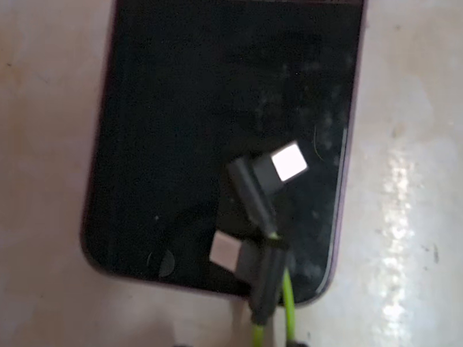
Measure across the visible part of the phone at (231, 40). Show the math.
Actual span ≈ 7.2 cm
Opposite edges: (112, 25), (358, 56)
Apparent span = √((358 - 112)² + (56 - 25)²) = 248 px
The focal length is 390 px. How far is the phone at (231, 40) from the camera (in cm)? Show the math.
Distance = focal length × actual span / apparent span = 390 × 7.2 / 248 = 11.3 cm
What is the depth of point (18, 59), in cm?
12.0
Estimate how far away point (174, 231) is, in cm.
11.0
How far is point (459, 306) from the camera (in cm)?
11.0
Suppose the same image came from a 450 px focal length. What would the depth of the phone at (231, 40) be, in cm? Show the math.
Distance = focal length × actual span / apparent span = 450 × 7.2 / 248 = 13.1 cm
